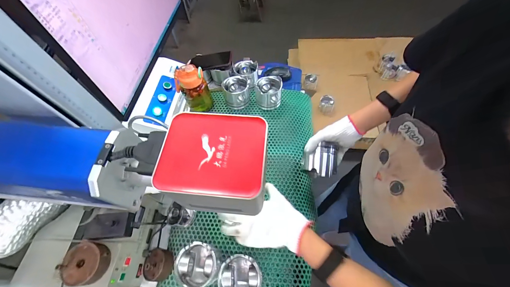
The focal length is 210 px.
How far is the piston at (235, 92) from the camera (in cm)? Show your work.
Endpoints: (235, 75), (235, 109)
Actual size ~ 12.1 cm
Size in pixels = 109 - 75 = 34 px
Depth = focal length * actual size / size in pixels = 210 * 12.1 / 34 = 74.7 cm
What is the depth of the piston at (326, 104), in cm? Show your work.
Endpoints: (326, 94), (326, 115)
Actual size ~ 13.8 cm
Size in pixels = 115 - 94 = 21 px
Depth = focal length * actual size / size in pixels = 210 * 13.8 / 21 = 138.0 cm
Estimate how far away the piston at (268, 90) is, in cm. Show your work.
Endpoints: (269, 76), (269, 110)
Actual size ~ 12.1 cm
Size in pixels = 110 - 76 = 34 px
Depth = focal length * actual size / size in pixels = 210 * 12.1 / 34 = 74.7 cm
